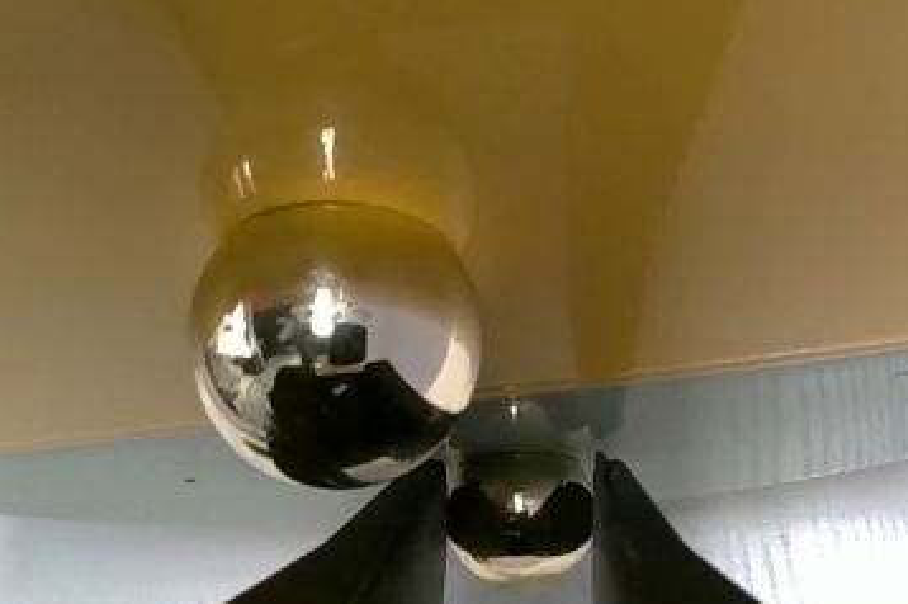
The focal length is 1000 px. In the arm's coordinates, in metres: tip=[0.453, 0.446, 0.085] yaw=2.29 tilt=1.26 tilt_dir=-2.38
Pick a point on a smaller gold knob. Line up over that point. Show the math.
Smaller gold knob: pixel (518, 506)
Spot straight below the gripper: (519, 483)
Gap right in the picture ≈ 0.001 m
Gap up in the picture ≈ -0.006 m
Picture right, in the arm's axes = (cos(yaw), sin(yaw)) = (cos(2.29), sin(2.29)) = (-0.659, 0.752)
Picture up, in the arm's axes = (-sin(yaw), cos(yaw)) = (-0.752, -0.659)
Move = gap right × picture right + gap up × picture up = 0.001 × (-0.659, 0.752) + (-0.006) × (-0.752, -0.659) = (0.004, 0.005) m
New position = tip + move = (0.453, 0.446) + (0.004, 0.005) = (0.457, 0.451) m
Distance to move = √(0.004² + 0.005²) = 0.006 m
Lined up before moving (within 0.02 m)? 0.006 < 0.02, so yes
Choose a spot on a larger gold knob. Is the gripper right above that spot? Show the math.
Larger gold knob: pixel (336, 341)
Spot straight below the gripper: (519, 483)
Gap right in the picture ≈ -0.002 m
Gap up in the picture ≈ -0.009 m, ignoring height (the point only appears above the landing spot because of the viewpoint)
Picture right, in the arm's axes = (cos(yaw), sin(yaw)) = (cos(2.29), sin(2.29)) = (-0.659, 0.752)
Picture up, in the arm's axes = (-sin(yaw), cos(yaw)) = (-0.752, -0.659)
Move = gap right × picture right + gap up × picture up = -0.002 × (-0.659, 0.752) + (-0.009) × (-0.752, -0.659) = (0.008, 0.004) m
New position = tip + move = (0.453, 0.446) + (0.008, 0.004) = (0.461, 0.450) m
Distance to move = √(0.008² + 0.004²) = 0.009 m
Lined up (within 0.02 m)? 0.009 < 0.02, so yes
